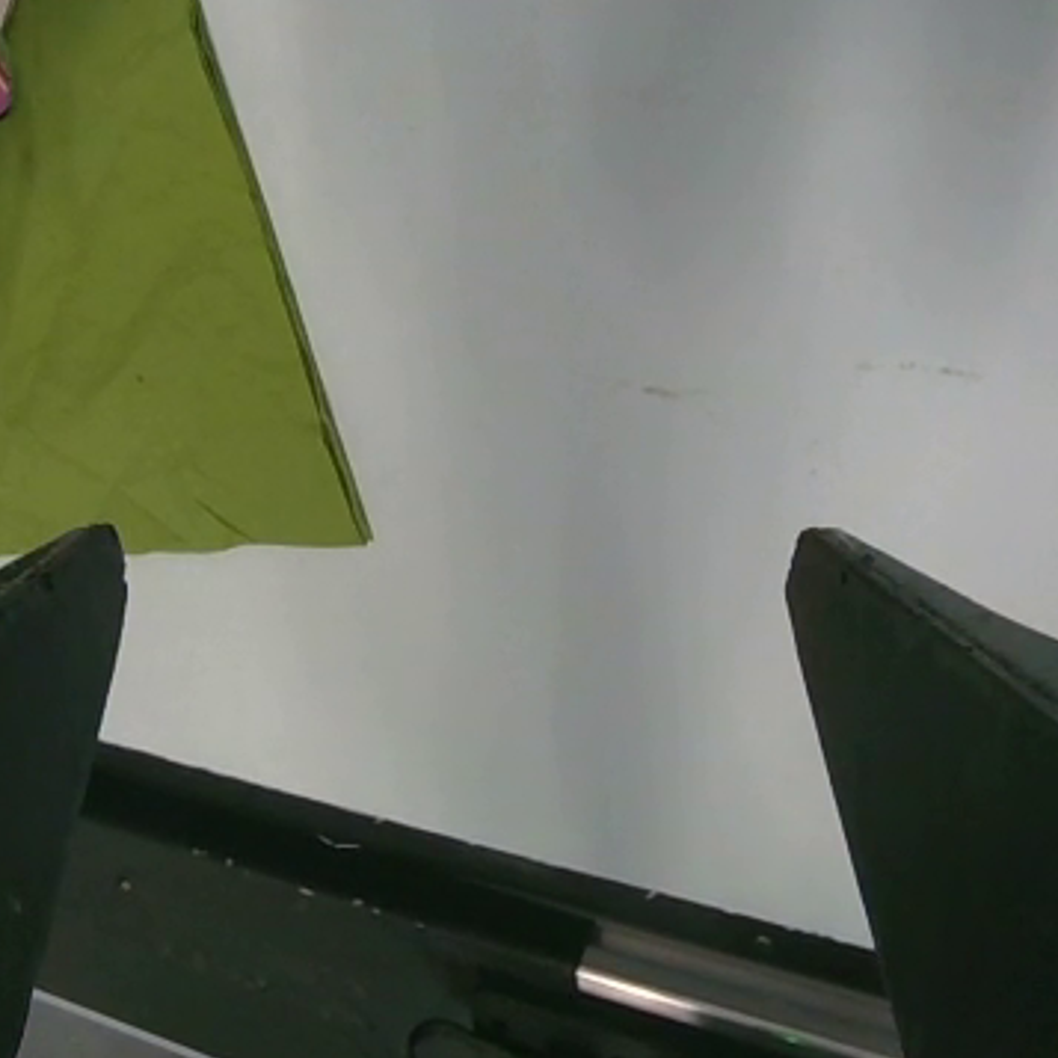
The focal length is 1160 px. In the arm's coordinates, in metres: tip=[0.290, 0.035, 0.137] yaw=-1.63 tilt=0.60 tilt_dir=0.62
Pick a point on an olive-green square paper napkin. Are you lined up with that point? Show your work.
Olive-green square paper napkin: pixel (143, 392)
Where the gripper would land, going straight down: (681, 270)
Error right in the picture ≈ -0.146 m
Error up in the picture ≈ -0.052 m
Picture right, in the arm's axes = (cos(yaw), sin(yaw)) = (cos(-1.63), sin(-1.63)) = (-0.059, -0.998)
Picture up, in the arm's axes = (-sin(yaw), cos(yaw)) = (0.998, -0.059)
Move = error right × picture right + error up × picture up = -0.146 × (-0.059, -0.998) + (-0.052) × (0.998, -0.059) = (-0.043, 0.149) m
Target = tip + move = (0.290, 0.035) + (-0.043, 0.149) = (0.247, 0.184) m
Distance to move = √((-0.043)² + 0.149²) = 0.155 m
Lined up (within 0.02 m)? 0.155 ≥ 0.02, so no
